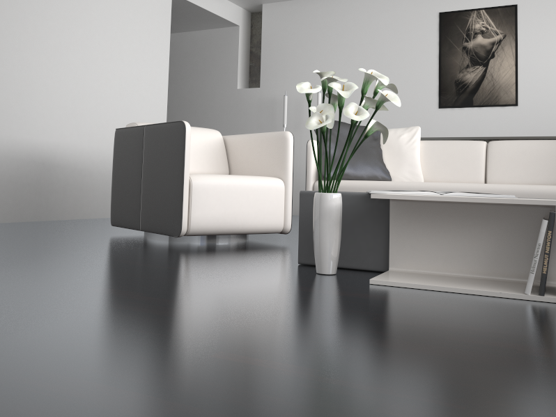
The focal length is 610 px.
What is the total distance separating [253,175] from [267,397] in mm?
2883

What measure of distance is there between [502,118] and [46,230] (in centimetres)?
435

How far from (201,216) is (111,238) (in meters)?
0.64

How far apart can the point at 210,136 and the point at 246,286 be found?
6.90 ft

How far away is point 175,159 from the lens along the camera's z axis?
321cm

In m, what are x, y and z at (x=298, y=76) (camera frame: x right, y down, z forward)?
(0.24, -1.52, 6.95)

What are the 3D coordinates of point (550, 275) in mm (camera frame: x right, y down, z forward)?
(952, 228, 2243)

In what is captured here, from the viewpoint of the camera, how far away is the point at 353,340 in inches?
55.5

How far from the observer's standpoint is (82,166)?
506 centimetres

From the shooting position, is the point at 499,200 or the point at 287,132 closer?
the point at 499,200

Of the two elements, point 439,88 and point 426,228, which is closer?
point 426,228

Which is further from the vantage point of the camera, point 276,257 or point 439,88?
point 439,88

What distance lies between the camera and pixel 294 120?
699 centimetres

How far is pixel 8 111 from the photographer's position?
4.34m

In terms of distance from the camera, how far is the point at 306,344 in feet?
4.45

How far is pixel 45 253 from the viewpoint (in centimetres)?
274

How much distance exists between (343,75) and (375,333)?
18.2ft

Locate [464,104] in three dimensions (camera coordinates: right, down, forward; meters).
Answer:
(1.87, -1.05, 6.16)

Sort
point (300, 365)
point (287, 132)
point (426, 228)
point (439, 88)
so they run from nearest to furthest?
point (300, 365), point (426, 228), point (287, 132), point (439, 88)

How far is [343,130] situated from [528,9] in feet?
9.20

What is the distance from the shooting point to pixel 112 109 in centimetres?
534

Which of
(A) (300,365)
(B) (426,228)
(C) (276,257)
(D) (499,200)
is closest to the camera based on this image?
(A) (300,365)

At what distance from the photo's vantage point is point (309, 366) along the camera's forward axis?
119cm
